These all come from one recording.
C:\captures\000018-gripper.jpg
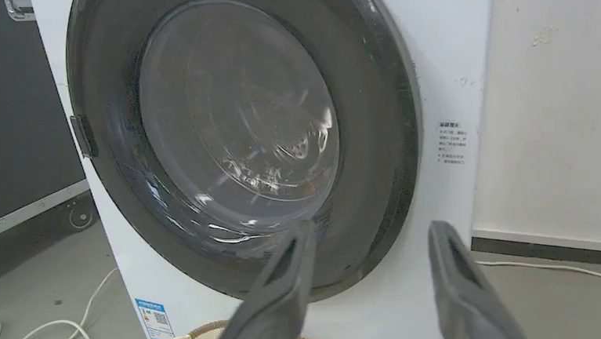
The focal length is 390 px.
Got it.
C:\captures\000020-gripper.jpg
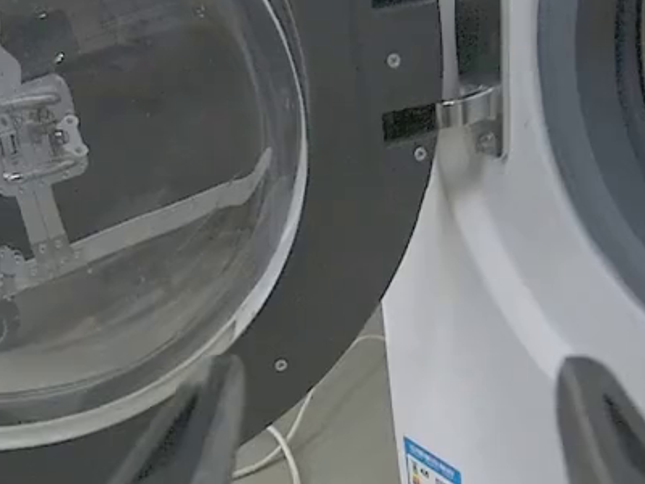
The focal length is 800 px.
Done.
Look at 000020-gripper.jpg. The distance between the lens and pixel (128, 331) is 385 millimetres.
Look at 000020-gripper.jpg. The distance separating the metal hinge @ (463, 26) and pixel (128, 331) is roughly 250 millimetres.
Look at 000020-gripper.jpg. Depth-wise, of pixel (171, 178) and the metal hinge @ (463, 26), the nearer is pixel (171, 178).
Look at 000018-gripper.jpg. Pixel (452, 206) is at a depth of 425 millimetres.
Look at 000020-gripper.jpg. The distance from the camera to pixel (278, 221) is 386 millimetres.
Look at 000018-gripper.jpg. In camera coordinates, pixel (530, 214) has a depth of 896 millimetres.
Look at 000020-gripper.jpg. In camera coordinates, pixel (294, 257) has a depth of 459 millimetres.
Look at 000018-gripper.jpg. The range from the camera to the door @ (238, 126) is 568 millimetres.
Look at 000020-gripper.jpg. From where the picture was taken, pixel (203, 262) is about 386 millimetres away.
